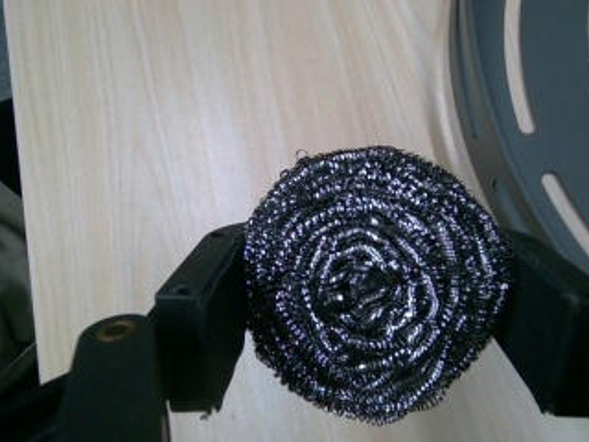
Let me check the distance from the round steel-wool scourer seen at (378, 293) to the spot at pixel (23, 367). Roughly is fine. -> about 34 cm
What is the distance between the camera and the round steel-wool scourer seen at (378, 293)? Roughly is fine. -> about 7 cm
Estimate, in the real 3D scene, the distance from the spot at pixel (260, 137) to the spot at pixel (413, 236). Roughly is fine. -> about 16 cm
